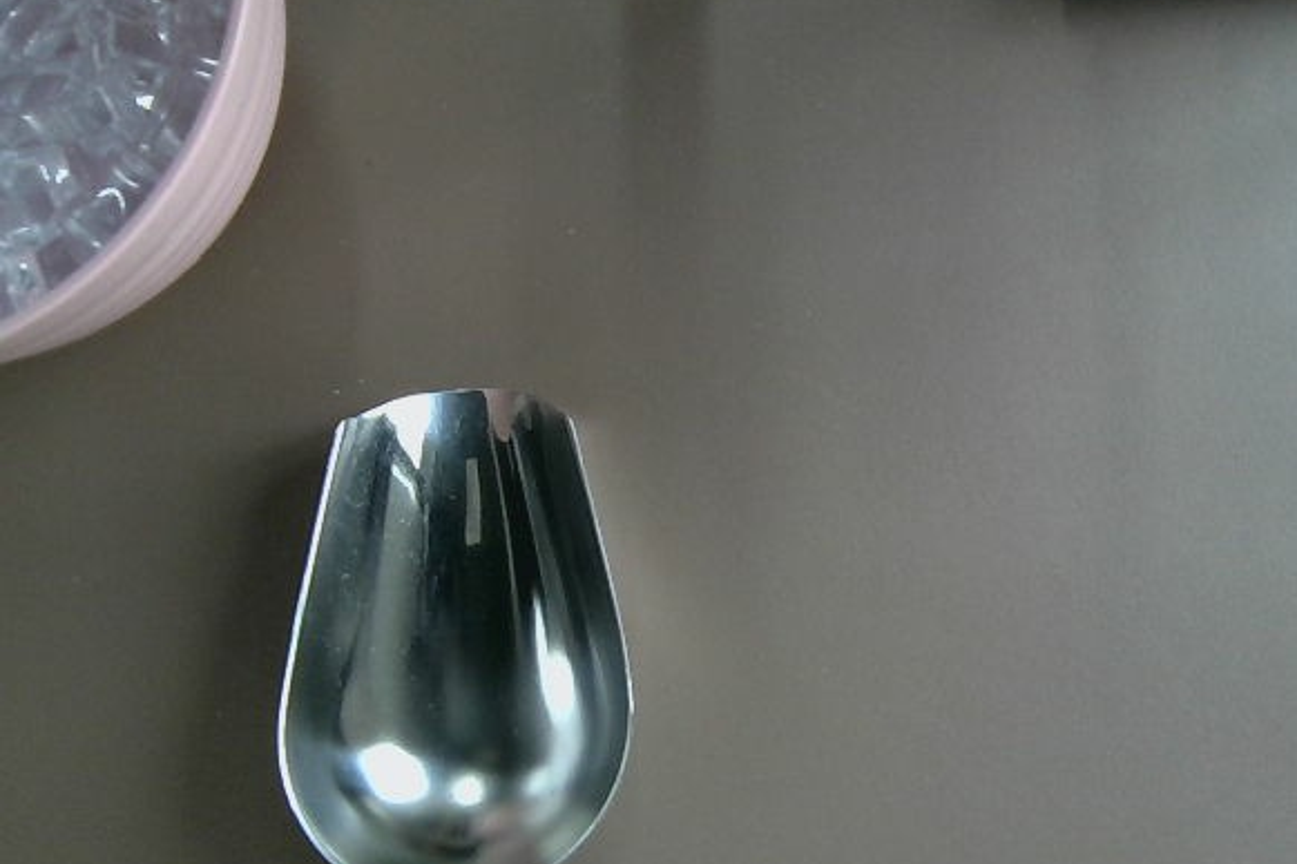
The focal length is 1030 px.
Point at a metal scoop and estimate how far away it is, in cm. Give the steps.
Pixel: (454, 722)
Opposite edges: (284, 685), (626, 739)
Apparent span = sqrt((626 - 284)**2 + (739 - 685)**2) = 346 px
Physical span ~ 9.6 cm
Distance from the camera = focal length * physical span / apparent span = 1030 * 9.6 / 346 = 28.6 cm
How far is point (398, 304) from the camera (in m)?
0.32
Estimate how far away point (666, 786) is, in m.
0.32
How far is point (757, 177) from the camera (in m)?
0.32
